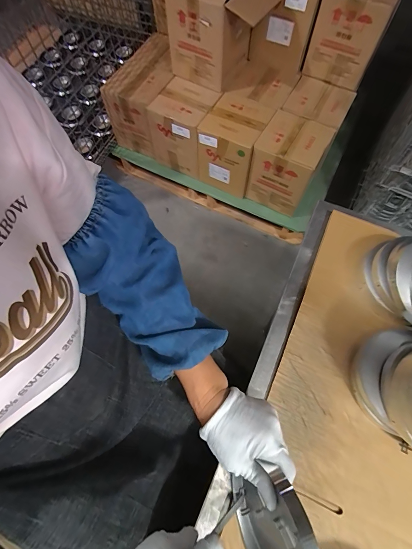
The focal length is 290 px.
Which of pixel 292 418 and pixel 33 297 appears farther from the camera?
pixel 292 418

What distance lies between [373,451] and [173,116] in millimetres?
1117

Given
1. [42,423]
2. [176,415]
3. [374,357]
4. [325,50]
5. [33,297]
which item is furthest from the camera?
[325,50]

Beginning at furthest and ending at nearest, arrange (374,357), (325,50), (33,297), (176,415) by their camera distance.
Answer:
1. (325,50)
2. (176,415)
3. (374,357)
4. (33,297)

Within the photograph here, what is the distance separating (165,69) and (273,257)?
87.8cm

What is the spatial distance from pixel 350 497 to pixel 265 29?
53.89 inches

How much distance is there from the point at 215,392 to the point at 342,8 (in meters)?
1.210

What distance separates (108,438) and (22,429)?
0.357ft

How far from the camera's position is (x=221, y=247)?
1.283 m

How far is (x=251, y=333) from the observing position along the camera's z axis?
44.84 inches

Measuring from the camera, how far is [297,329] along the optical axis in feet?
1.448

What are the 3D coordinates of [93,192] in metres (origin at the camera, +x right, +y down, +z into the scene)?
(-0.106, -0.077, 0.276)

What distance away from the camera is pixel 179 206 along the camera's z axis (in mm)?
1345

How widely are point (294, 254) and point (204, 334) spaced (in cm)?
98.4

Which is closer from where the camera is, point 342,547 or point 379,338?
point 342,547

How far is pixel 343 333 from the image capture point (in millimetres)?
434

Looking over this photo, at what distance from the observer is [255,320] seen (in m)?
1.138

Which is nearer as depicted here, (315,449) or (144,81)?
(315,449)

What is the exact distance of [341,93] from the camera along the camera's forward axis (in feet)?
3.746

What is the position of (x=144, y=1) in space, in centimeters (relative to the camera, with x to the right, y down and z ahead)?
(-27.0, -119.2, 128.6)

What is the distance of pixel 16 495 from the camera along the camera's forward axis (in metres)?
0.349

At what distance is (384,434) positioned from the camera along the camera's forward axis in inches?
14.99

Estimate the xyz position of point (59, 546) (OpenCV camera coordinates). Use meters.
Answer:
(-0.180, 0.334, 0.361)
